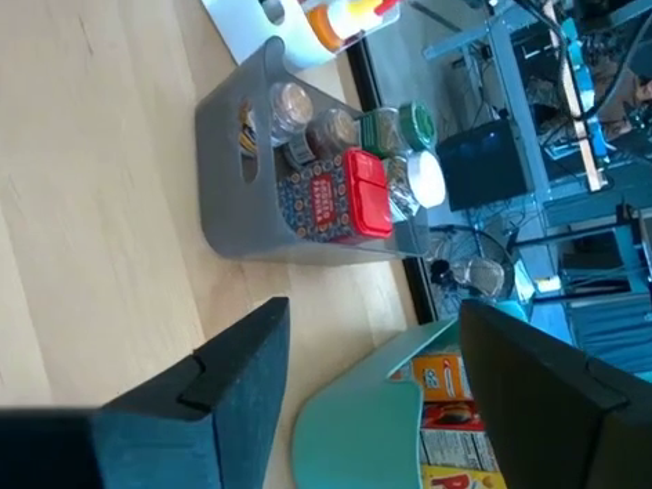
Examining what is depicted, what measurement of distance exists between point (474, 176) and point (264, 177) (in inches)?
106.73

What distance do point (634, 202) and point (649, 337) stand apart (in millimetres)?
1271

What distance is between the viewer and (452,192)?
9.344 ft

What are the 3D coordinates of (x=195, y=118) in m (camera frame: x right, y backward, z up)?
(-0.096, -0.331, 0.093)

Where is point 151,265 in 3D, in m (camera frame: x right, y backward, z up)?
(-0.108, -0.281, -0.013)

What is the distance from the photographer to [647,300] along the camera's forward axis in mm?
2924

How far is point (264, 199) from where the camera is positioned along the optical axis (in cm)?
26.9

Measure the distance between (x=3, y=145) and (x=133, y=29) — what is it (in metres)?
0.13

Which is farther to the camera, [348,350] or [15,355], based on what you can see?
[348,350]

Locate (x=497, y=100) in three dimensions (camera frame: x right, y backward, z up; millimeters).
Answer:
(1231, -3161, 1033)

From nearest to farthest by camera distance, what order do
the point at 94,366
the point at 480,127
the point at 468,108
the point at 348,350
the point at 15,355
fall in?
the point at 15,355, the point at 94,366, the point at 348,350, the point at 480,127, the point at 468,108

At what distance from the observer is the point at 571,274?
3.36 meters

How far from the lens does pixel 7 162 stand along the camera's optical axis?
23.0 cm

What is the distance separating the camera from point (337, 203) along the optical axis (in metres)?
0.33

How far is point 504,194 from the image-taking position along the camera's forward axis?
271.8cm

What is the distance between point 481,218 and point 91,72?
3.04 meters

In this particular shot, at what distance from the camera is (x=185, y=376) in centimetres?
6.8

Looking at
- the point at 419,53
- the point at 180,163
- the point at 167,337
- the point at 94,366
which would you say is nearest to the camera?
the point at 94,366

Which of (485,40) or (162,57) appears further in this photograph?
(485,40)

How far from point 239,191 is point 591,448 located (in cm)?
25.2

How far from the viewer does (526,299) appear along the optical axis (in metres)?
3.20

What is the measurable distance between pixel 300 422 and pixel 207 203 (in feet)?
0.57

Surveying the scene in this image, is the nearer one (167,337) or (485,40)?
(167,337)
